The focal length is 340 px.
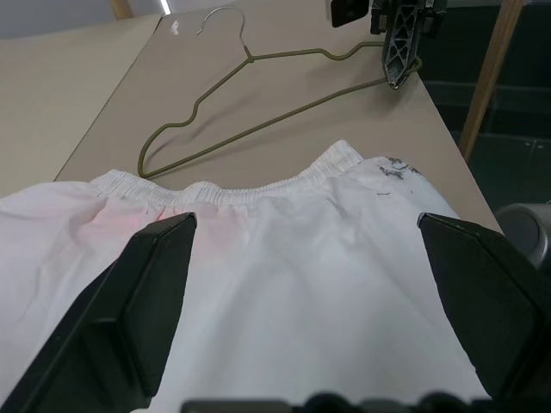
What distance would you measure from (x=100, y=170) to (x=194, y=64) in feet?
0.712

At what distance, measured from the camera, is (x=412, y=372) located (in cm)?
16.0

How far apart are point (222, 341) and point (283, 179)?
0.145 meters

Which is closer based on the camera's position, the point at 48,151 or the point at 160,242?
the point at 160,242

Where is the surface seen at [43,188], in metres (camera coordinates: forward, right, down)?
(0.280, -0.194, -0.016)

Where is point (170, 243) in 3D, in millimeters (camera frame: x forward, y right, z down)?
(82, -25, 9)

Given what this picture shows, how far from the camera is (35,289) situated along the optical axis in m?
0.223

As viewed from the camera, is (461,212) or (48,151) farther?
(48,151)

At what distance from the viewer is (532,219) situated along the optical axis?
327 mm

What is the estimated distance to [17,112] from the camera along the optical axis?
0.451 meters

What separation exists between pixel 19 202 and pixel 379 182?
0.283 metres

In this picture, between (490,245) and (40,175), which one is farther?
(40,175)

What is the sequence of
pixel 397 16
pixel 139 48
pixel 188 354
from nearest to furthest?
pixel 188 354 < pixel 397 16 < pixel 139 48

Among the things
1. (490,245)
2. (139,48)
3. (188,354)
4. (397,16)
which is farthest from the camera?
(139,48)

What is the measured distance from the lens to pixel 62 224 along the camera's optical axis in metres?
0.261

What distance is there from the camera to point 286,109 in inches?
13.89

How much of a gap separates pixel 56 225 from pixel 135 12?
593mm

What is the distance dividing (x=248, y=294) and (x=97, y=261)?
114 mm

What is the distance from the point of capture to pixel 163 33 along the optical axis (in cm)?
57.3

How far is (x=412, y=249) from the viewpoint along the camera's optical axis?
20.2cm

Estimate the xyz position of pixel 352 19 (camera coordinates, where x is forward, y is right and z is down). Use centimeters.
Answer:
(35.0, 7.9, -19.6)

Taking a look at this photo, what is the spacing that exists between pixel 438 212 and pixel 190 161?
8.48 inches

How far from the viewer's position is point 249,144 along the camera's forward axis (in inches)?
12.62
